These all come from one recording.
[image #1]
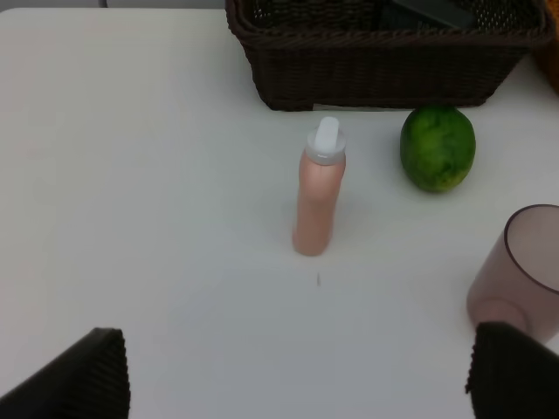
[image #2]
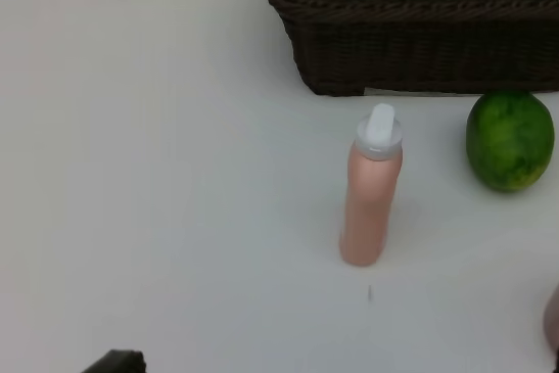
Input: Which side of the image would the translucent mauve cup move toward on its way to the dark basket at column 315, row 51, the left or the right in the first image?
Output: left
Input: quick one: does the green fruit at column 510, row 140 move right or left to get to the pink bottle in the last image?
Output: left
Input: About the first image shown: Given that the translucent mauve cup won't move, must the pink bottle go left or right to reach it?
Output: right
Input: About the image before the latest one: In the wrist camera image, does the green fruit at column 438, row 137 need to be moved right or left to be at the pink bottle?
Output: left
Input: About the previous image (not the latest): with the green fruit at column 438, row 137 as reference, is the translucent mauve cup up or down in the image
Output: down
